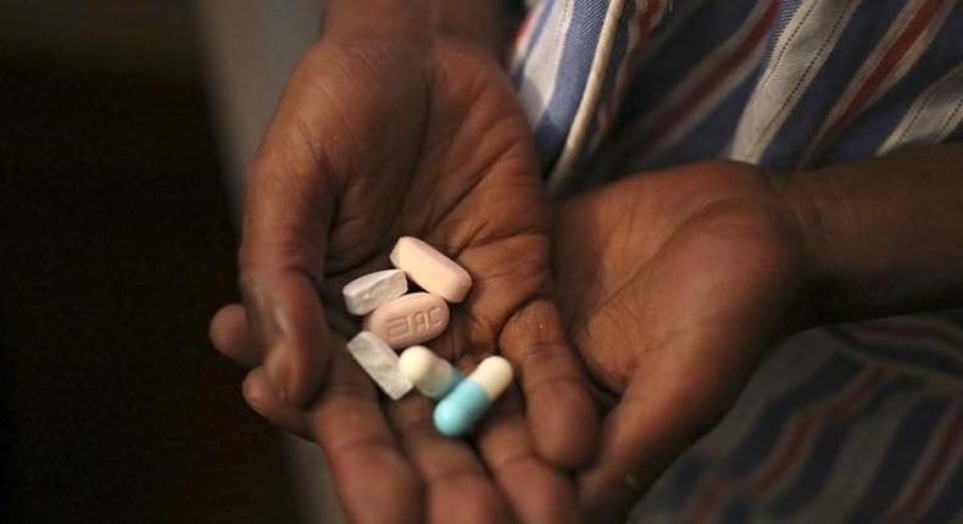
Q: Give me the range from the camera to the blue and white capsule at (472, 397). Roughly is fine.
A: Estimated at 30 centimetres.
Q: Is the pink oblong tablet at (408, 319) in excess of 10 centimetres from the lens? Reply YES or NO.
A: YES
Q: Give an estimate of the distance between the blue and white capsule at (472, 397) and the pink oblong tablet at (408, 319). Roughly is fine.
A: It comes to 3 centimetres.
Q: Depth reading at pixel (842, 60)? Roughly is fine.
A: Approximately 33 centimetres.
Q: camera to pixel (628, 250) distance pls
Roughly is fine.
A: It's 34 centimetres away.
Q: Please report the distance between the lens and pixel (675, 68). Roughly is fine.
A: It's roughly 35 centimetres from the lens.
